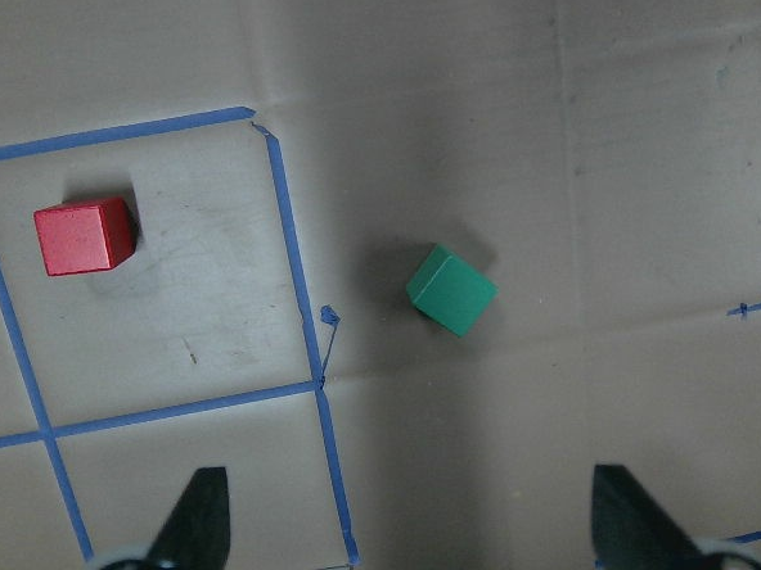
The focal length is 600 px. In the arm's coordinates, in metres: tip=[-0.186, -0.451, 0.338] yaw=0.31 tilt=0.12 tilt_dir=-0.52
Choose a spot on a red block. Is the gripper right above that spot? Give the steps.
Red block: at (86, 236)
Spot straight below the gripper: (353, 252)
Error right in the image ≈ -0.194 m
Error up in the image ≈ 0.027 m
Image right, in the arm's axes = (cos(yaw), sin(yaw)) = (cos(0.31), sin(0.31)) = (0.952, 0.305)
Image up, in the arm's axes = (-sin(yaw), cos(yaw)) = (-0.305, 0.952)
Move = error right × image right + error up × image up = -0.194 × (0.952, 0.305) + 0.027 × (-0.305, 0.952) = (-0.193, -0.033) m
New position = tip + move = (-0.186, -0.451) + (-0.193, -0.033) = (-0.379, -0.484) m
Distance to move = √((-0.193)² + (-0.033)²) = 0.196 m
Lined up (within 0.02 m)? 0.196 ≥ 0.02, so no
